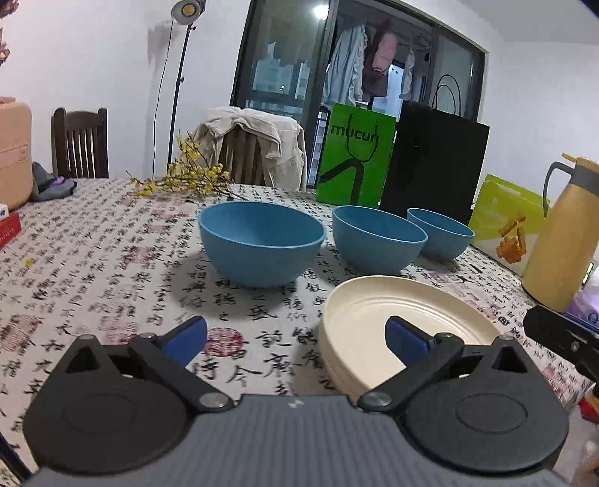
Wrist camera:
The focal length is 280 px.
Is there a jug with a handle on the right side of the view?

Yes, there is.

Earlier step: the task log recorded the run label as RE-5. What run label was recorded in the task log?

The recorded run label was RE-5.

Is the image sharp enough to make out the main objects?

Yes, the main objects are in clear enough focus to make out.

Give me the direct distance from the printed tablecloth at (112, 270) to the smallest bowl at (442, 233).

About 52.4 cm.

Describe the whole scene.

A table covered with a patterned cloth holds three blue bowls, a cream dish, some bags and a yellowish jug, with a black gripper in the foreground. Yellow flowers lie toward the back of the table, and chairs stand behind it. Beyond them are white walls and a window with clothes hanging behind it.

